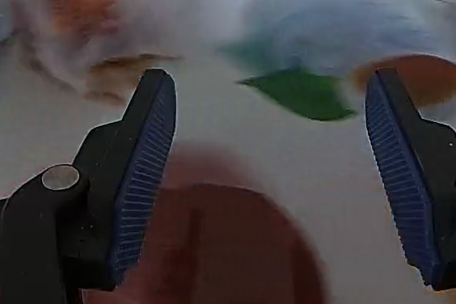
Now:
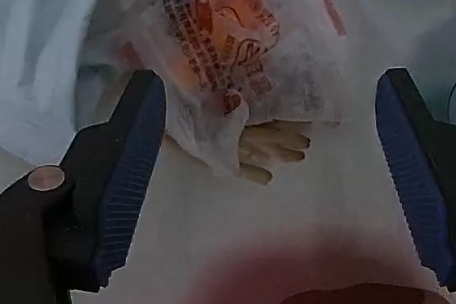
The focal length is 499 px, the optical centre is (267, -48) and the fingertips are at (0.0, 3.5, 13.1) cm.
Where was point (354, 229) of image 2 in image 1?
[190, 142]
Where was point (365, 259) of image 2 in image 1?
[198, 165]
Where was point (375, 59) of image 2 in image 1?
[211, 13]
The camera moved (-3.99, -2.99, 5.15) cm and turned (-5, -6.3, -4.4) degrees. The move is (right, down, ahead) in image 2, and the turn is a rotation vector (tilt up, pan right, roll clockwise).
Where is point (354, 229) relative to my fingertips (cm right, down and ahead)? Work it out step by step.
Match in image 1: (190, 142)
Lens distortion: too large to triangulate
Depth by eye ≈ 13.1 cm
Right of the camera ≈ 2.6 cm
Down from the camera ≈ 8.3 cm
From the fingertips = (right, down, depth) - fingertips = (2.6, 8.3, 13.1) - (0.0, 3.5, 13.1) = (2.6, 4.8, 0.0) cm
Between the fingers? no
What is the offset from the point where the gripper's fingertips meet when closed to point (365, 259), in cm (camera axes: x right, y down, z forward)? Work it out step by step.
Match in image 1: (198, 165)
Lens distortion: too large to triangulate
Depth by eye ≈ 12.5 cm
Right of the camera ≈ 2.9 cm
Down from the camera ≈ 9.1 cm
From the fingertips = (right, down, depth) - fingertips = (2.9, 9.1, 12.5) - (0.0, 3.5, 13.1) = (2.9, 5.6, -0.6) cm
Between the fingers? no
